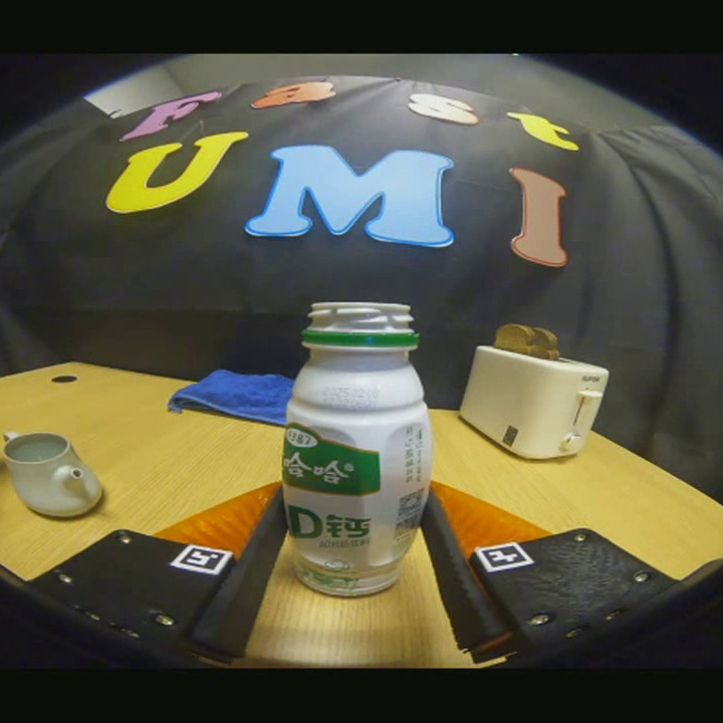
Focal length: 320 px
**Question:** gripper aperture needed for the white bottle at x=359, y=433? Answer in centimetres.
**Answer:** 5.3 centimetres

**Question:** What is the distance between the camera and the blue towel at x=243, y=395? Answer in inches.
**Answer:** 18.4 inches

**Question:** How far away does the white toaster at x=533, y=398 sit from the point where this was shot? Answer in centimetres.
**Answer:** 36.5 centimetres

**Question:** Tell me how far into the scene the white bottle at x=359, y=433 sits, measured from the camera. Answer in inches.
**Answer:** 3.8 inches

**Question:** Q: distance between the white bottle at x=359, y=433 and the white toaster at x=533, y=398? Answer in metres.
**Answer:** 0.355 metres

